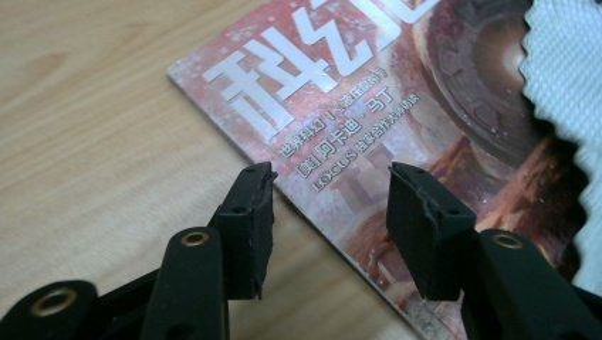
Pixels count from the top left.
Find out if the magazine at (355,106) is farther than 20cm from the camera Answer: no
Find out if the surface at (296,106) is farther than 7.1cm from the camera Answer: yes
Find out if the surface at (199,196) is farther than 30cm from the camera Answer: no
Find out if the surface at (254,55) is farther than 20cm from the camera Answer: no
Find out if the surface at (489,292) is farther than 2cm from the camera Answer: yes
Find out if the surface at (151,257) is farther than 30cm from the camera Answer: no
